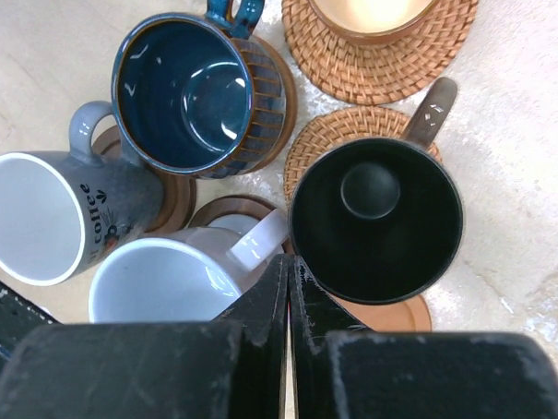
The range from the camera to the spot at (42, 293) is 322 mm.
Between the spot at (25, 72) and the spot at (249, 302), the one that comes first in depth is the spot at (249, 302).
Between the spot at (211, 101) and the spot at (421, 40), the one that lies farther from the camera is the spot at (211, 101).
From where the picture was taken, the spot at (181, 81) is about 222 mm away.
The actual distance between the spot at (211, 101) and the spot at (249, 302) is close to 170 mm.
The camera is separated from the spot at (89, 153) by 193 mm.
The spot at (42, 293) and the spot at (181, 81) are 235 mm apart.
